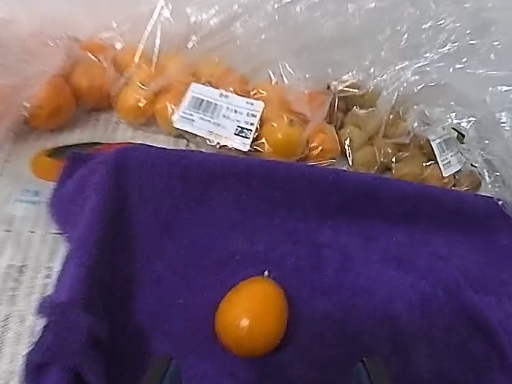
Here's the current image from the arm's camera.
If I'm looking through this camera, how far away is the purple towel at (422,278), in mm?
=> around 271 millimetres
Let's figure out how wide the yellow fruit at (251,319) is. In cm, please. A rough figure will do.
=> around 3 centimetres
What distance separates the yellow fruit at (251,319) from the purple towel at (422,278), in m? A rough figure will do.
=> around 0.13 metres
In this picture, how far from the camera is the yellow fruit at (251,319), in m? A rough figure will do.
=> around 0.19 metres
